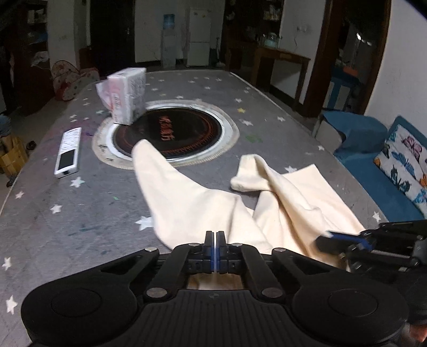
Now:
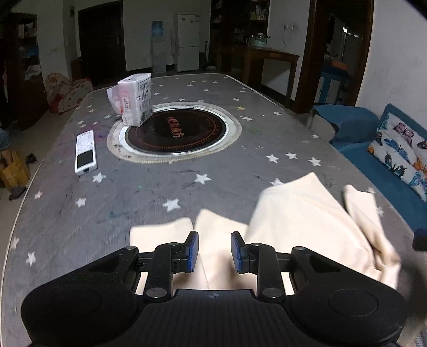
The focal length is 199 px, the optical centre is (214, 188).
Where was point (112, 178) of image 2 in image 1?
[89, 185]
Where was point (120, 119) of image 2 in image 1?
[110, 116]
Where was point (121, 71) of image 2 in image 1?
[129, 63]
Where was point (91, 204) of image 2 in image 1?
[65, 213]
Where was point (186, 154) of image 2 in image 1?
[172, 161]
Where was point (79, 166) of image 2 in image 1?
[60, 167]
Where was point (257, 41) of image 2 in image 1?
[269, 41]
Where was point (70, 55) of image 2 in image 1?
[79, 43]
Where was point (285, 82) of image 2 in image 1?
[294, 84]
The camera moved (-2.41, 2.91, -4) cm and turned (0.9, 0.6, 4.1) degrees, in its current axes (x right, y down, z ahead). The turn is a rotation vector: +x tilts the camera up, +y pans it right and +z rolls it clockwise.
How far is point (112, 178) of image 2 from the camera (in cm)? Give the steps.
Match in image 1: (89, 185)
Lens distortion: too large to triangulate
Depth ≈ 30.2 cm
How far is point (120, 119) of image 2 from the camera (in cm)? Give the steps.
Match in image 1: (110, 116)
Lens distortion: too large to triangulate
Depth ≈ 47.6 cm
